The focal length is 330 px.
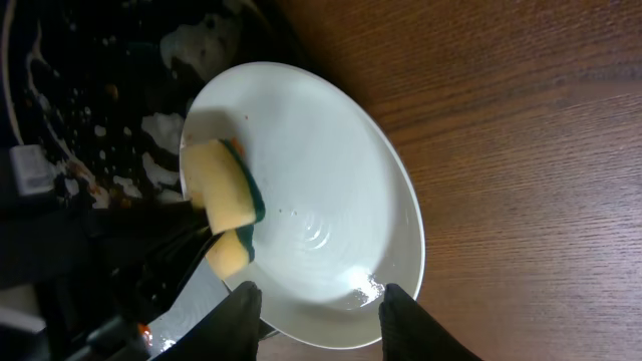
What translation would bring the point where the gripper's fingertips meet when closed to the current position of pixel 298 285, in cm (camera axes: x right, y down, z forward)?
(-1.4, 4.4, 14.7)

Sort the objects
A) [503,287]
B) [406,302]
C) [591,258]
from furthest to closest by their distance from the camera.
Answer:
[503,287], [591,258], [406,302]

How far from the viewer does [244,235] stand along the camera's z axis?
224 millimetres

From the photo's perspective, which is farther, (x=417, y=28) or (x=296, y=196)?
(x=296, y=196)

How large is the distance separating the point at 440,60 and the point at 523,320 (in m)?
0.17

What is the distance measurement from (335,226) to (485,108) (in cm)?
11.2

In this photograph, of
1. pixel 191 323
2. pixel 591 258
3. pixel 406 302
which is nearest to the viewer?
pixel 406 302

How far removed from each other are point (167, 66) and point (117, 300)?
159 mm

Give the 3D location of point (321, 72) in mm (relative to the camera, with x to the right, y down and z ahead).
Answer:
(2, -66, 200)

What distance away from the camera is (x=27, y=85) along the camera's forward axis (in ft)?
0.97

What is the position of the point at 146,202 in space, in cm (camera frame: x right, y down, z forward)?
(-15.7, 2.1, 29.7)

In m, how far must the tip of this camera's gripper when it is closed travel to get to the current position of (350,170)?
0.11

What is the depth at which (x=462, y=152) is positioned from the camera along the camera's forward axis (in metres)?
0.19

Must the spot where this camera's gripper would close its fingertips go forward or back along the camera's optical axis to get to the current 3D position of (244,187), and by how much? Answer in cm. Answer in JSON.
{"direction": "forward", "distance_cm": 9.0}

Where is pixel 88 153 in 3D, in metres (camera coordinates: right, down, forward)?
(-0.214, -0.024, 0.302)

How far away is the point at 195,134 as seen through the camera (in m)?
0.23

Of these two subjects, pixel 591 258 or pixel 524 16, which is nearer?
pixel 524 16

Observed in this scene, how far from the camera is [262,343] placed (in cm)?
31.6

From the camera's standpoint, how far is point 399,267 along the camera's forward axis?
0.18 meters

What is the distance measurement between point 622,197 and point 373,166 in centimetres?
12.9

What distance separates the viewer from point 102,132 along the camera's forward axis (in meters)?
0.28

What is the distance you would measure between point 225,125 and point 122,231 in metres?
0.09

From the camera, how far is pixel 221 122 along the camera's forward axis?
21.7 centimetres

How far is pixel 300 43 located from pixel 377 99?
0.06 m

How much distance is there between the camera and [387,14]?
17.6 cm

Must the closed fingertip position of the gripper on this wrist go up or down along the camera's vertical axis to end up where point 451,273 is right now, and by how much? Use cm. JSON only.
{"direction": "down", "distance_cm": 2.8}

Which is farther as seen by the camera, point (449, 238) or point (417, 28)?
point (449, 238)
